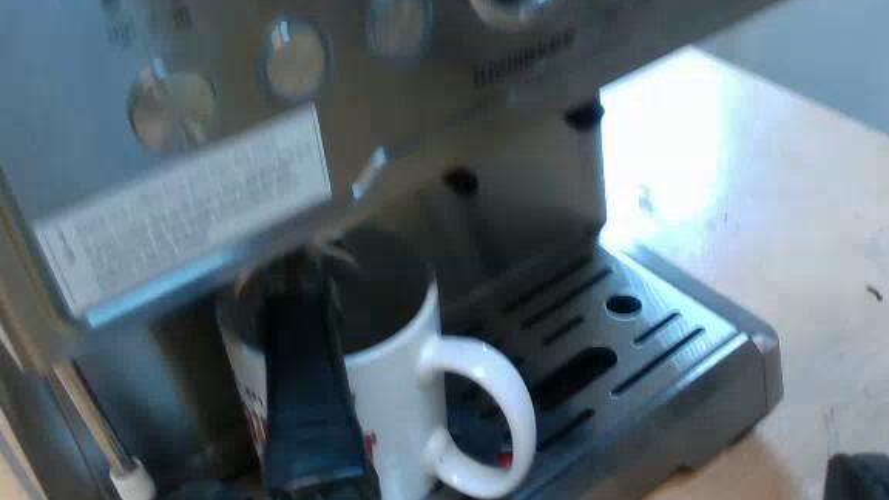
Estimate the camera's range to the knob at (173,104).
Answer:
I'd say 201 millimetres.
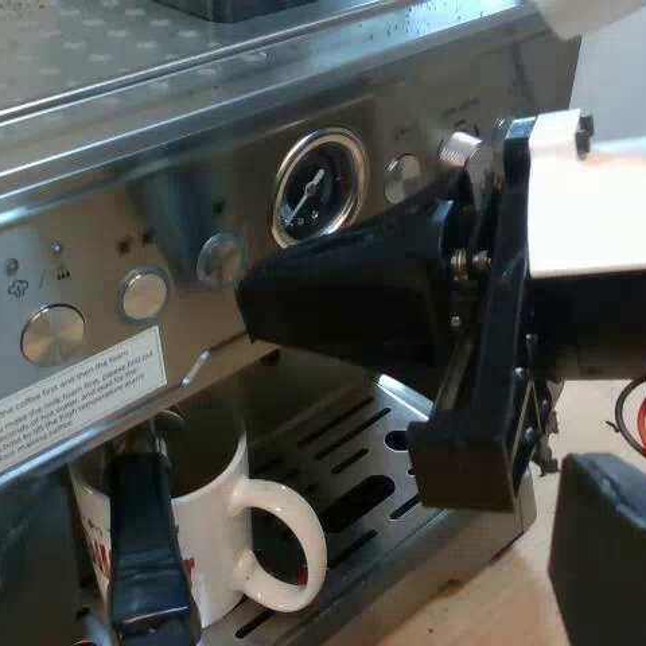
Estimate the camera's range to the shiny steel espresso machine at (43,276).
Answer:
I'd say 221 millimetres.
